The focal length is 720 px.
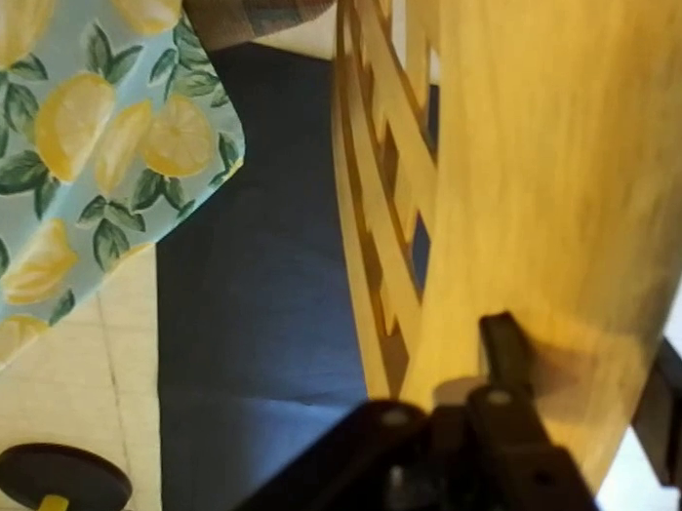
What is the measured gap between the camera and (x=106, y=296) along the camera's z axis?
162.7cm

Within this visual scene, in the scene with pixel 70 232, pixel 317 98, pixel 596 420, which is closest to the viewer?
pixel 596 420

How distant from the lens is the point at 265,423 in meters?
1.873

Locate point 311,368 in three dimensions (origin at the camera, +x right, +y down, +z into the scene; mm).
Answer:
(-65, 266, 1704)

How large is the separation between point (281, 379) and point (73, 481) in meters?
0.793

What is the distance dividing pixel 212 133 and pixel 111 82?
18.8 cm

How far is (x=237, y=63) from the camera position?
120.2 centimetres

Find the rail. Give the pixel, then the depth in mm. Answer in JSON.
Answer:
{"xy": [591, 126], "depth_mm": 133}

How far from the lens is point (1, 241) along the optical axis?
511 mm

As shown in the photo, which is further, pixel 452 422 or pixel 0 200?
pixel 0 200

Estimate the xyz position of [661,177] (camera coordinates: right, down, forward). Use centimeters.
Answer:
(5.9, -1.5, 12.6)

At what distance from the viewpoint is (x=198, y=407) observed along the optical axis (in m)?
1.851

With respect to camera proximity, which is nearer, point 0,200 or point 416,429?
point 416,429

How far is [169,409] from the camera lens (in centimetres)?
186.9

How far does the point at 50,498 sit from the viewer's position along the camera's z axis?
217.0 centimetres

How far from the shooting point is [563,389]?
153 mm

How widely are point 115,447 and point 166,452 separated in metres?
0.136

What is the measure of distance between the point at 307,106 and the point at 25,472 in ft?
4.861
